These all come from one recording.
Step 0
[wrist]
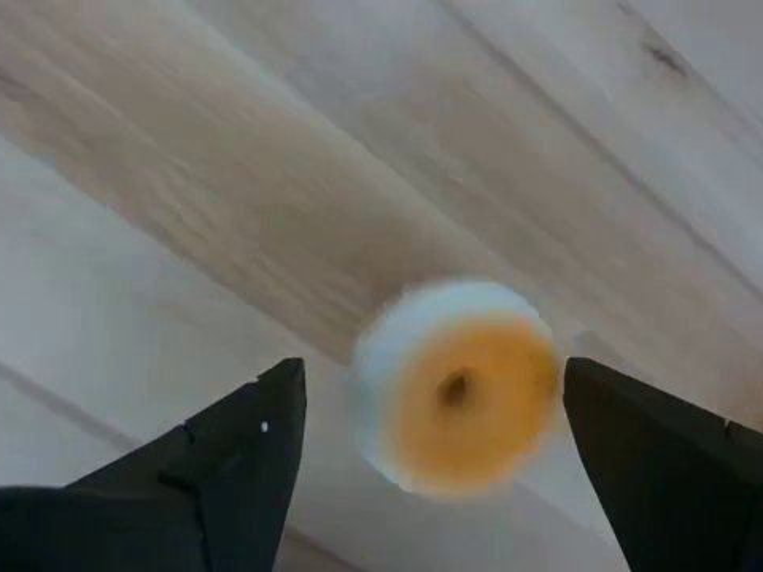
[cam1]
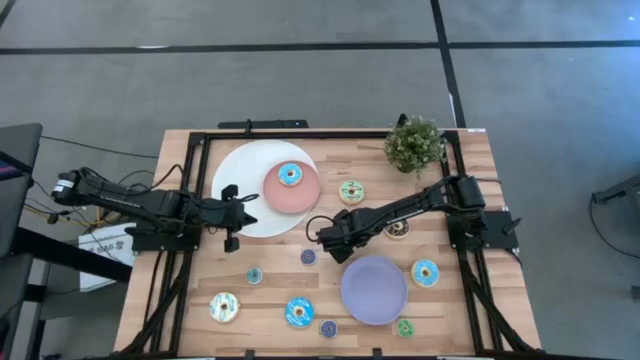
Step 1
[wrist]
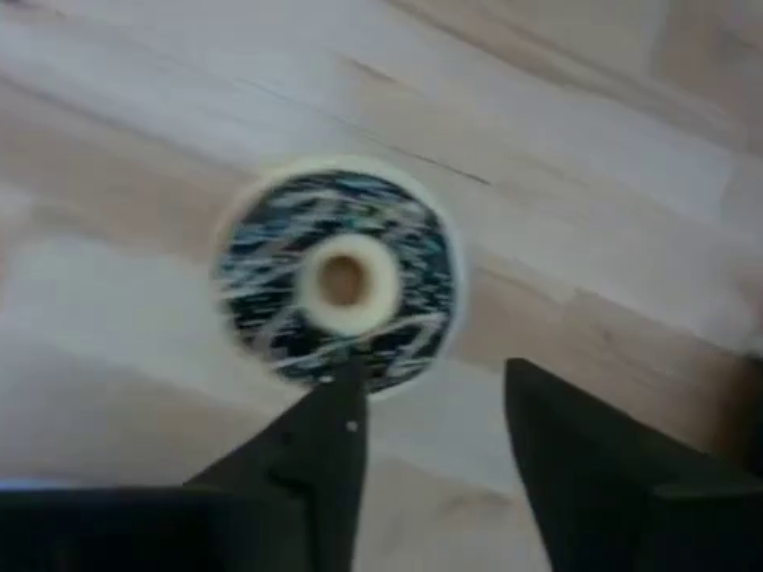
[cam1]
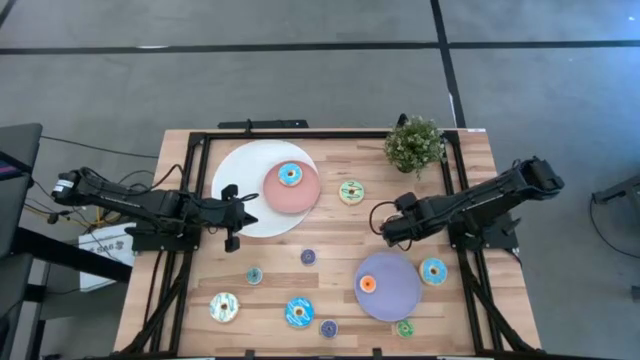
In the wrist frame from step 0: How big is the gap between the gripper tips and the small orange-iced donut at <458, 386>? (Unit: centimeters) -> About 0.8 centimetres
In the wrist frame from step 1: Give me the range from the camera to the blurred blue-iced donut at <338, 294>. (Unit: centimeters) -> About 16.3 centimetres
